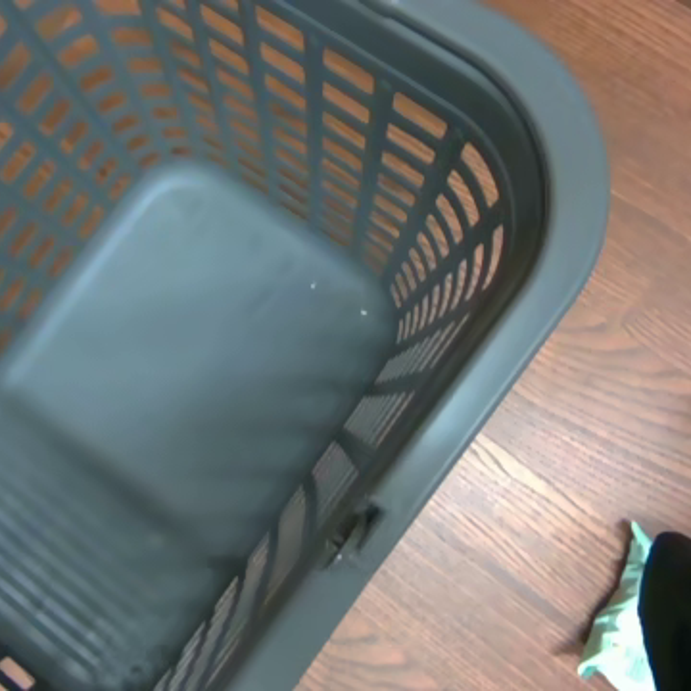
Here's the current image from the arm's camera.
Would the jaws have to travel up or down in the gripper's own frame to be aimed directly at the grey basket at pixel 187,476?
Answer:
Go down.
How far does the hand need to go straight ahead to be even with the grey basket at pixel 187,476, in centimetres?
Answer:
29.2 cm in the pointing direction.
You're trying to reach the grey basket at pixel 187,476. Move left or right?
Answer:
Left!
